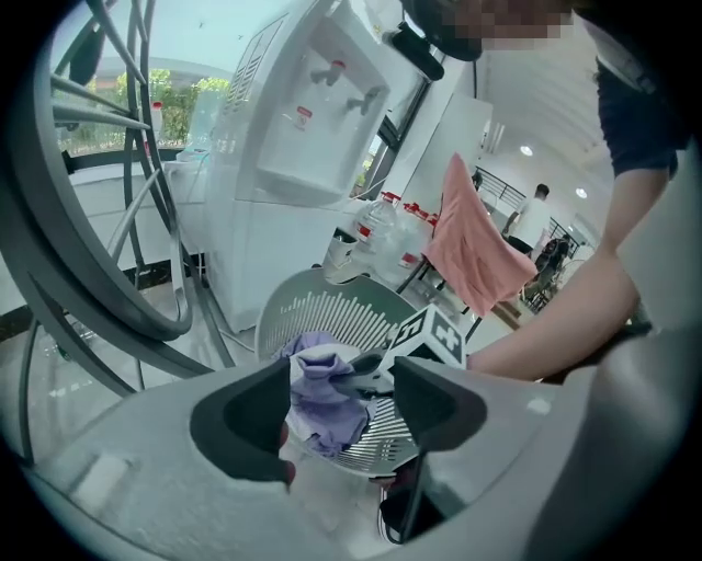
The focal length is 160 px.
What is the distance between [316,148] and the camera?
0.948 feet

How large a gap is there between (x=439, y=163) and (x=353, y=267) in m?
1.290

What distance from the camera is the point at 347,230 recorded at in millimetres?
1179

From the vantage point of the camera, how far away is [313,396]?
26.1 cm

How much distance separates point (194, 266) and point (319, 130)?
563 millimetres

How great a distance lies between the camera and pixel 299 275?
0.974 ft

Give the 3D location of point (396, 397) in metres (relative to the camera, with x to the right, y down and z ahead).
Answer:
(0.030, 0.070, 0.083)

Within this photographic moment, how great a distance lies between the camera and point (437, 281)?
1.498 m

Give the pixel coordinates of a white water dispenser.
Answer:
(307, 121)

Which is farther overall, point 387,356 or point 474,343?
point 474,343

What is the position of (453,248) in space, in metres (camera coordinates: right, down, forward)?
(0.552, -0.151, 0.749)

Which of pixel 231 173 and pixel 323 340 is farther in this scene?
pixel 323 340

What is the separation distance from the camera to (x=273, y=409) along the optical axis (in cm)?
6.5

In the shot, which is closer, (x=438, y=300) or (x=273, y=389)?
(x=273, y=389)

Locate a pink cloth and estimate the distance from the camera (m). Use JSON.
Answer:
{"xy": [473, 247], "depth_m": 0.680}

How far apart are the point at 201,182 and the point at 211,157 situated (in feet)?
0.289

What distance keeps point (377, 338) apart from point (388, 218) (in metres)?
0.864

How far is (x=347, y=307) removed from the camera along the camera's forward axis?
0.418 m

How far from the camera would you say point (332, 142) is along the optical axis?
0.304 m
